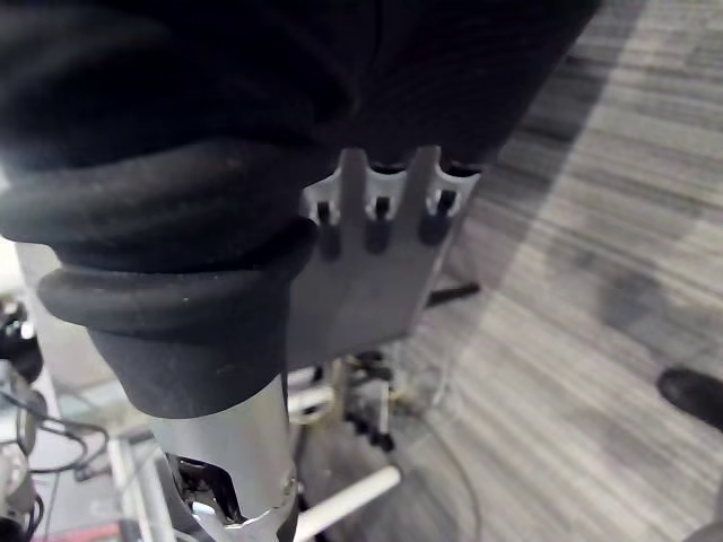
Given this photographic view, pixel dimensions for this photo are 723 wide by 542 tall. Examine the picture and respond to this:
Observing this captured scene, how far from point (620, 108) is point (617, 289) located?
287 mm

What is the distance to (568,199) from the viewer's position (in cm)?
60.4

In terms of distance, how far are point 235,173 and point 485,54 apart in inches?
2.12

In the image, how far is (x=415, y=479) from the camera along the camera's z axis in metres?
1.047

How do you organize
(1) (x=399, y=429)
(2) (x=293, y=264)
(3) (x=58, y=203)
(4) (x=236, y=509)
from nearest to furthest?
(3) (x=58, y=203)
(2) (x=293, y=264)
(4) (x=236, y=509)
(1) (x=399, y=429)

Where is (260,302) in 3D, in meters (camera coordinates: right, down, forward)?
(-0.019, 0.003, 0.069)

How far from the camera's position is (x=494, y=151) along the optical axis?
0.331 ft

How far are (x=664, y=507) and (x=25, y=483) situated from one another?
882 mm

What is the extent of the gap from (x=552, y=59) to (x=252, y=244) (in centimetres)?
8.1

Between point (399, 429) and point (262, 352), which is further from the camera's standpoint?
point (399, 429)

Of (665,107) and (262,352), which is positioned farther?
(665,107)

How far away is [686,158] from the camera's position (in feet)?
1.560

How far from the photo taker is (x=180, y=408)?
0.254ft

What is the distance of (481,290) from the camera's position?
0.771 meters

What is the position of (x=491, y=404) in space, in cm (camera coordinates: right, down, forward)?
(32.6, 27.3, 79.5)

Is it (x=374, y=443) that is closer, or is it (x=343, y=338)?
(x=343, y=338)

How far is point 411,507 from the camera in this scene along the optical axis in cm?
107.7

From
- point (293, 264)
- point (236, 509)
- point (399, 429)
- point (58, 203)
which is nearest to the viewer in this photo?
point (58, 203)

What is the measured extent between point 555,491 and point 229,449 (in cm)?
84.9

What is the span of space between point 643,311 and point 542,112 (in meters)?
0.382

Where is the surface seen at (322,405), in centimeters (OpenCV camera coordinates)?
(-10.7, 43.6, 125.7)

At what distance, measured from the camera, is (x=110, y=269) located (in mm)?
58

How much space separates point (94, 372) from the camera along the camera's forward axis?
312 millimetres
